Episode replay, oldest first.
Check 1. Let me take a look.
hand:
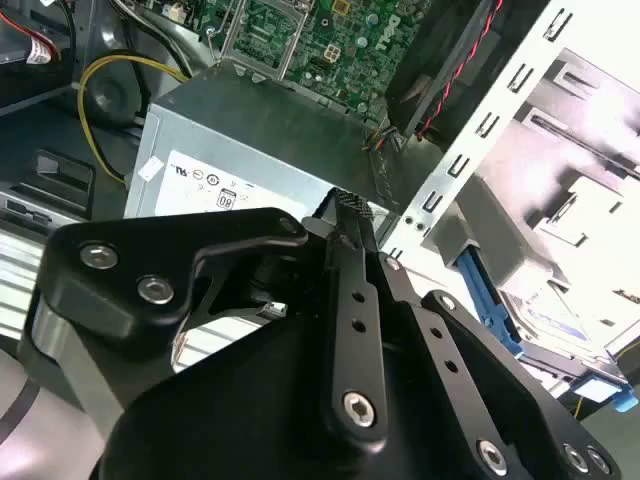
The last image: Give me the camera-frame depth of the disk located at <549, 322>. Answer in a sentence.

Measured from the camera, the disk located at <549, 322> is 30.8 cm away.

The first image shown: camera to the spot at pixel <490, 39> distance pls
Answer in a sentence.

Measured from the camera, the spot at pixel <490, 39> is 16.9 cm away.

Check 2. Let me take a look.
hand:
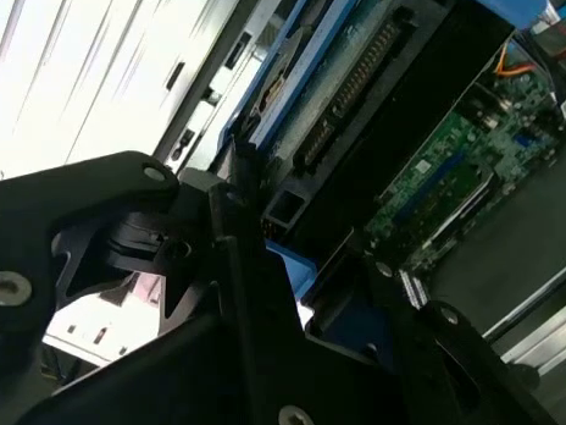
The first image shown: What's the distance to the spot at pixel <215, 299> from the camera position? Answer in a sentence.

The spot at pixel <215, 299> sits 10.0 cm from the camera.

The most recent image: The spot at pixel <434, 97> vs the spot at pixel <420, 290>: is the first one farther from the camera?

nope

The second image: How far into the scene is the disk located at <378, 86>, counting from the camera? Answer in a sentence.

The estimated depth of the disk located at <378, 86> from the camera is 11.4 cm.

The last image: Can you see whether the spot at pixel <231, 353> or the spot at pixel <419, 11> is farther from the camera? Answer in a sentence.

In terms of distance to the camera, between the spot at pixel <231, 353> and the spot at pixel <419, 11> the larger belongs to the spot at pixel <419, 11>.

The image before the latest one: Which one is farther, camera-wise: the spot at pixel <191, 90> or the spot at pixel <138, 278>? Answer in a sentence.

Between the spot at pixel <138, 278> and the spot at pixel <191, 90>, the one that lies farther from the camera is the spot at pixel <191, 90>.

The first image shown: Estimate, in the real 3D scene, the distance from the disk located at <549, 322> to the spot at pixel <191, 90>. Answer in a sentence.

Measured point to point, the disk located at <549, 322> and the spot at pixel <191, 90> are 30.7 cm apart.

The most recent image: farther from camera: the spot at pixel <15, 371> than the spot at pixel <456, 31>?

nope

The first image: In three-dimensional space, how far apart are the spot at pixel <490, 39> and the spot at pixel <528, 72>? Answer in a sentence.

The straight-line distance between the spot at pixel <490, 39> and the spot at pixel <528, 72> is 2.2 cm.

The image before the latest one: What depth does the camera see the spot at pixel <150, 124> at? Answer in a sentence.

The spot at pixel <150, 124> has a depth from the camera of 19.9 cm.

